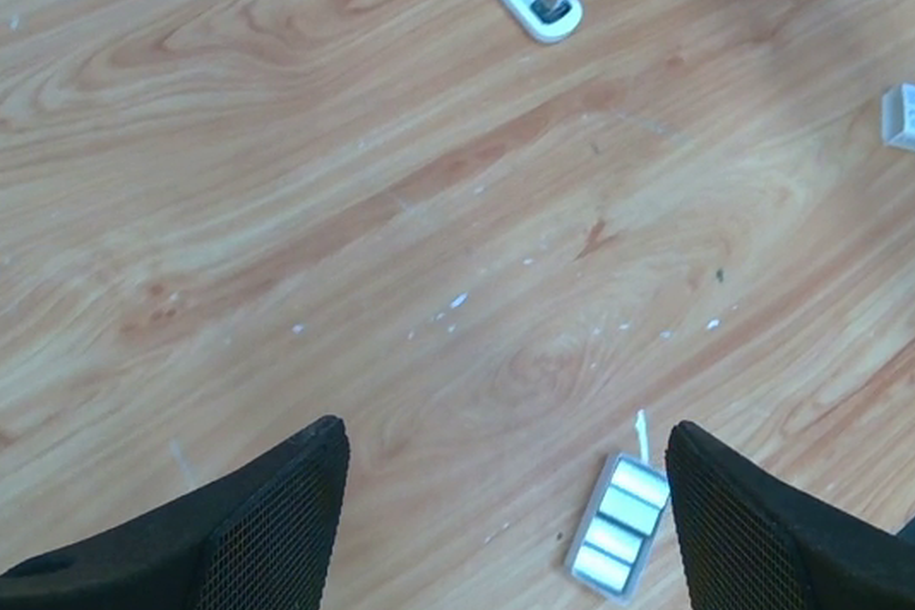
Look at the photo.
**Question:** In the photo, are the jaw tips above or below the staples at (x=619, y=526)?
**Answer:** The jaw tips appear above the staples at (x=619, y=526) in the photo.

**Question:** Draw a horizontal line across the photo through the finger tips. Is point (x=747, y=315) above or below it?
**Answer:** Point (x=747, y=315) appears above the finger tips in the photo.

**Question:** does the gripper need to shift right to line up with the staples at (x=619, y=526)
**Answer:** yes

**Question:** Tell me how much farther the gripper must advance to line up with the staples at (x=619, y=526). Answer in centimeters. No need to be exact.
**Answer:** 6 centimeters ahead.

